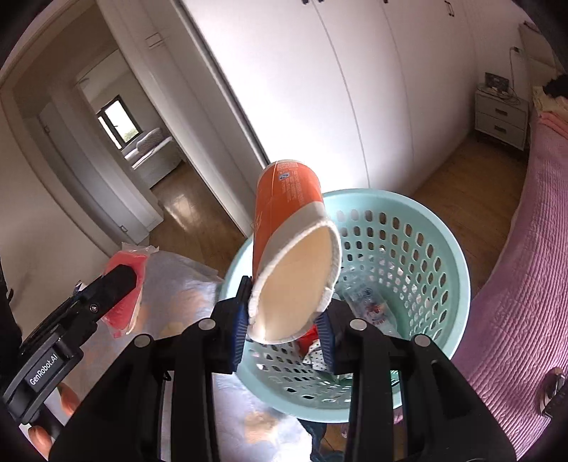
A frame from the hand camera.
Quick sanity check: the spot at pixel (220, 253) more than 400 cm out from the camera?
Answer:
no
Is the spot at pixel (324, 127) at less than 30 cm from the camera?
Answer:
no
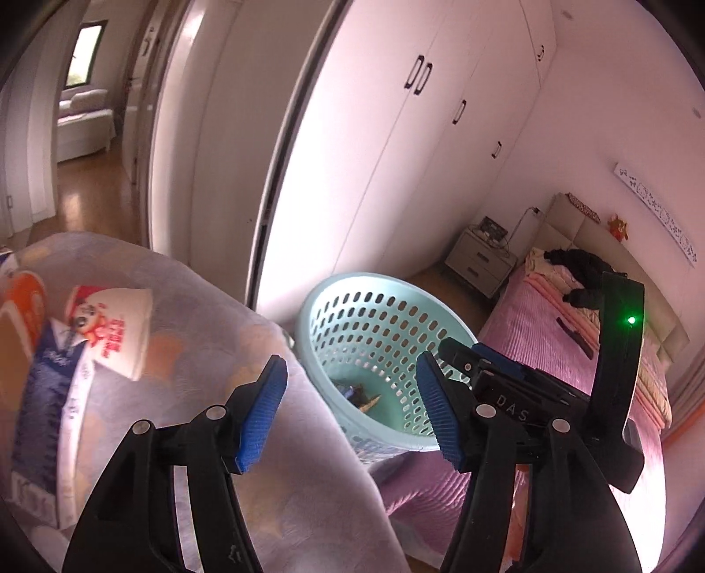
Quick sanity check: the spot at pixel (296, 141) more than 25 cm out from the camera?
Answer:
yes
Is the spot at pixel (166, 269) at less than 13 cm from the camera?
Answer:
no
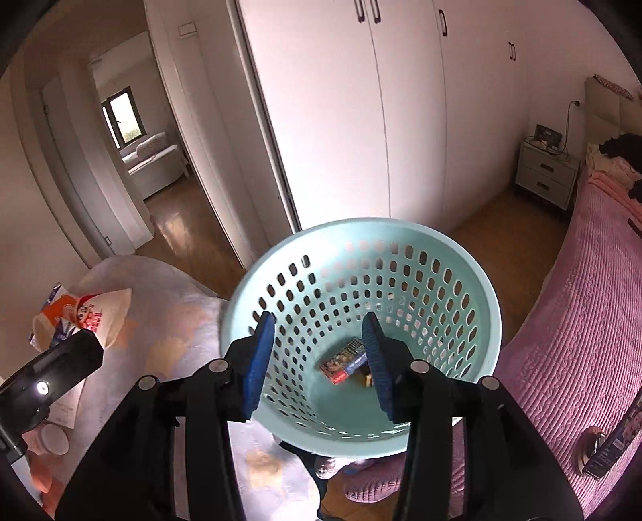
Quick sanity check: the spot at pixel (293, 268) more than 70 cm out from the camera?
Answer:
no
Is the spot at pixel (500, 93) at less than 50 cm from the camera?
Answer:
no
